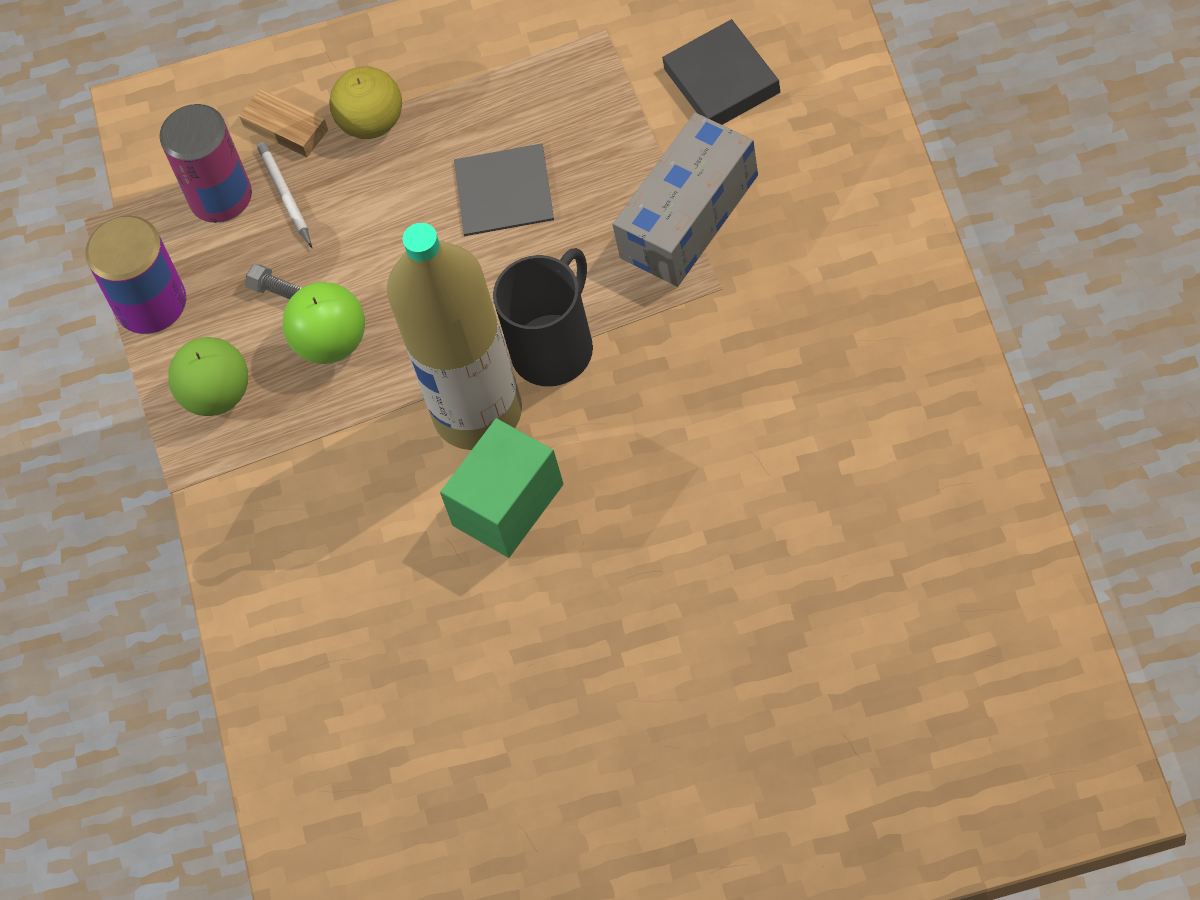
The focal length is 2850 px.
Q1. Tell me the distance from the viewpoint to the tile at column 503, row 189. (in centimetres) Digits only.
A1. 286

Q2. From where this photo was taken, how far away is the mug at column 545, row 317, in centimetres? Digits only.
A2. 278

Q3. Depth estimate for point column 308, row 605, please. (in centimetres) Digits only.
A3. 267

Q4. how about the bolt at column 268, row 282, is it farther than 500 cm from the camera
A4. No

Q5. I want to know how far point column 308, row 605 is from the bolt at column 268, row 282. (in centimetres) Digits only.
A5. 35

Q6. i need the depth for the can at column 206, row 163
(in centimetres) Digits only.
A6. 279

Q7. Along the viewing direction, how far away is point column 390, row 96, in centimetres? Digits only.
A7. 287

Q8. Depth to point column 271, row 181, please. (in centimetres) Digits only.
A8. 290

